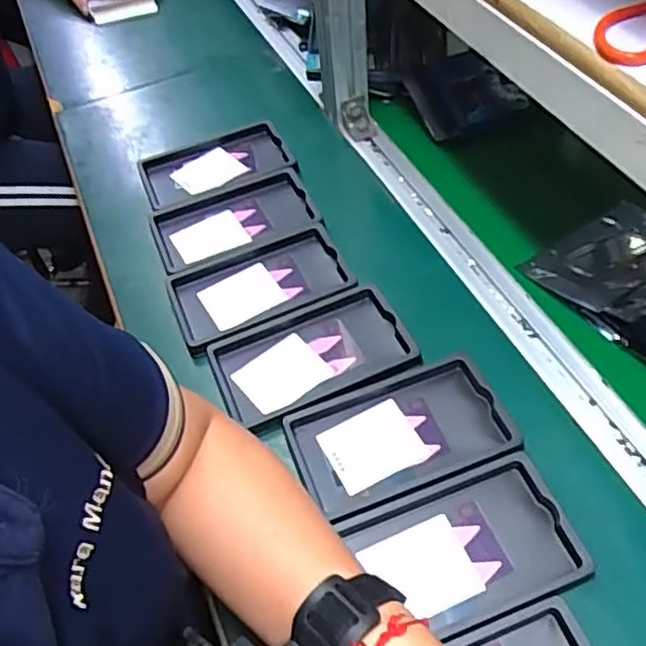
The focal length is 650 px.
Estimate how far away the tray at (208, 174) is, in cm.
73.5
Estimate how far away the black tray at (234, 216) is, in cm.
66.9
